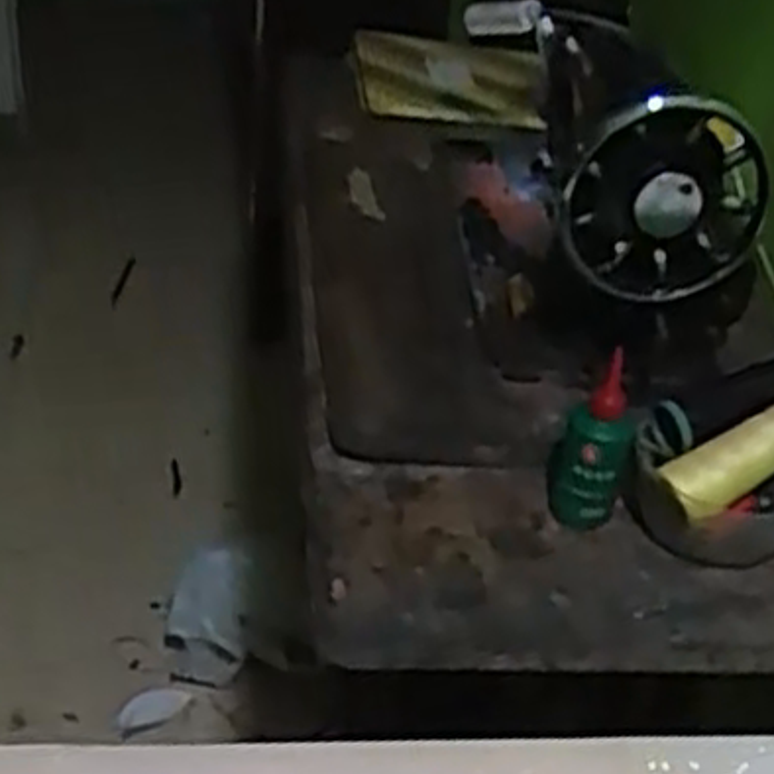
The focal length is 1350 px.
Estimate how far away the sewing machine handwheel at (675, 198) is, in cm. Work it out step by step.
Opposite edges: (557, 201), (768, 201)
Real span ≈ 13.4 cm
Span in pixels = 768 - 557 = 211 px
Depth = focal length * real span / span in pixels = 1350 * 13.4 / 211 = 85.7 cm
